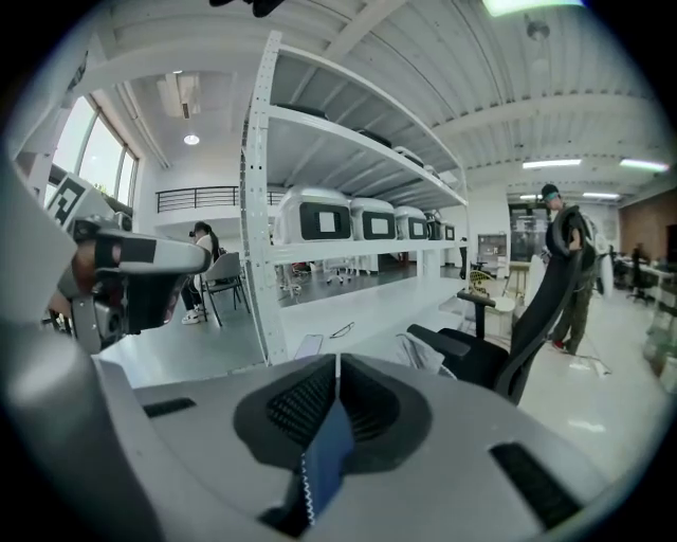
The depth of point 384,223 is 82.5 cm.
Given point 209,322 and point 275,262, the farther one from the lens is point 209,322.
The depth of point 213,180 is 413.0 cm.
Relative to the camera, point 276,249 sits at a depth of 37.8 cm.
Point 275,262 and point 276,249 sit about 3.2 cm from each other.
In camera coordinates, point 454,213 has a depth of 400.7 cm.
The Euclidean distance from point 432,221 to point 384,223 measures 58.9 cm.
